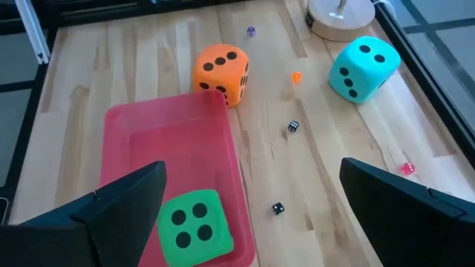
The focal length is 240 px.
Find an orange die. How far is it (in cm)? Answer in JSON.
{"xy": [221, 70], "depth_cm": 38.4}
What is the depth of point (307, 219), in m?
0.352
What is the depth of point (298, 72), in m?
0.468
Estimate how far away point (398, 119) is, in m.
0.421
